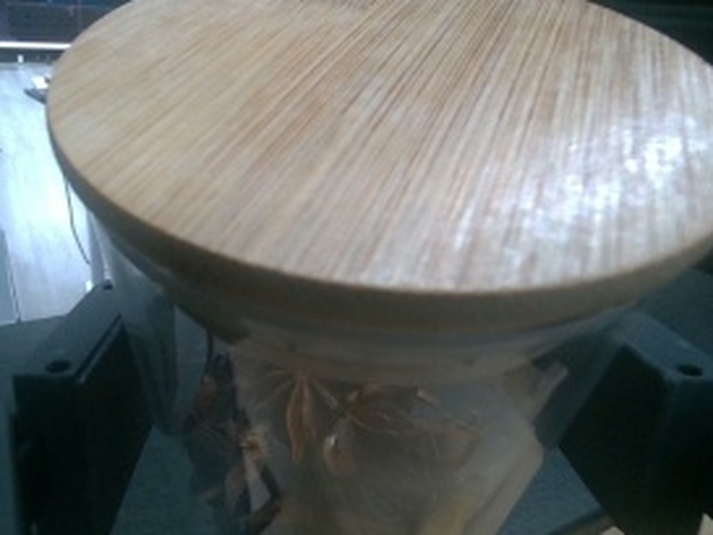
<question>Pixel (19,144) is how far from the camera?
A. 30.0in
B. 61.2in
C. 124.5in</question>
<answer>C. 124.5in</answer>
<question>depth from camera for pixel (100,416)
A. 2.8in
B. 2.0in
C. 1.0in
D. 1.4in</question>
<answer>A. 2.8in</answer>
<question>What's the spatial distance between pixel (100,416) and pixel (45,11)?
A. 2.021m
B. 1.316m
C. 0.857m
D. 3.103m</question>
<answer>A. 2.021m</answer>
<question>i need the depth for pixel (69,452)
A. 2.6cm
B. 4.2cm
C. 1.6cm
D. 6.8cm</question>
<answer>D. 6.8cm</answer>
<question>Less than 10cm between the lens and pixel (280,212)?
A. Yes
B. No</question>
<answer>A. Yes</answer>
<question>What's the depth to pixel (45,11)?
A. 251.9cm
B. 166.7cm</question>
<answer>B. 166.7cm</answer>
